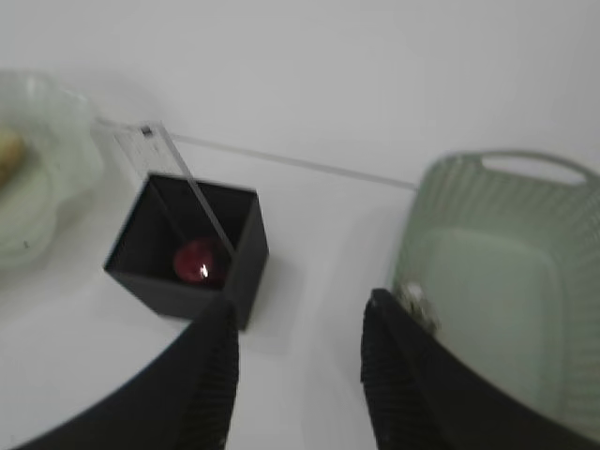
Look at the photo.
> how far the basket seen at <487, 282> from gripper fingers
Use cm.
roughly 29.0 centimetres
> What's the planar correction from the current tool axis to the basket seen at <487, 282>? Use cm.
right by 15.4 centimetres; down by 13.4 centimetres
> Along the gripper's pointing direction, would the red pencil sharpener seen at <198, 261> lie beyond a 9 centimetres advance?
yes
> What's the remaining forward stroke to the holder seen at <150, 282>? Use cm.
roughly 12.6 centimetres
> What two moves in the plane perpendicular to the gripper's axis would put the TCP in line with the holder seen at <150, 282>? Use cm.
left by 8.2 centimetres; down by 7.6 centimetres
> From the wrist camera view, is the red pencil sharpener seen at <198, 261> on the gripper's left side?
yes
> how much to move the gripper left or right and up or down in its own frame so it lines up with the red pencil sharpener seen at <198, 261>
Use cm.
left by 7.0 centimetres; down by 10.3 centimetres
